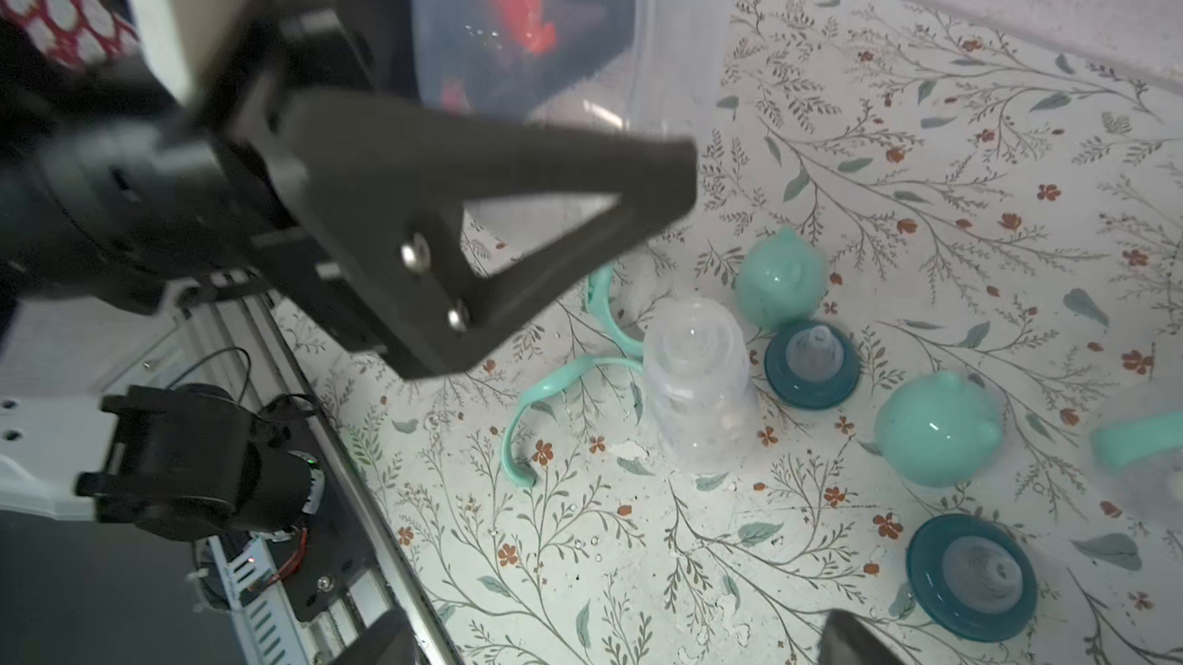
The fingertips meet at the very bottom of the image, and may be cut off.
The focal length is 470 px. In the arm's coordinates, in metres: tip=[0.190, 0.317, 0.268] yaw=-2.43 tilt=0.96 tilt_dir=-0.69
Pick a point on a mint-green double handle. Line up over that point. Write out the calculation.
Mint-green double handle: pixel (555, 383)
Spot straight below the gripper: (709, 637)
Gap right in the picture ≈ -0.112 m
Gap up in the picture ≈ 0.175 m
Picture right, in the arm's axes = (cos(yaw), sin(yaw)) = (cos(-2.43), sin(-2.43)) = (-0.757, -0.653)
Picture up, in the arm's axes = (-sin(yaw), cos(yaw)) = (0.653, -0.757)
Move = gap right * picture right + gap up * picture up = -0.112 * (-0.757, -0.653) + 0.175 * (0.653, -0.757) = (0.199, -0.059) m
New position = tip + move = (0.190, 0.317) + (0.199, -0.059) = (0.389, 0.258) m
Length of the move = sqrt(0.199^2 + (-0.059)^2) = 0.208 m
Lined up before the move (within 0.02 m)? 0.208 >= 0.02, so no
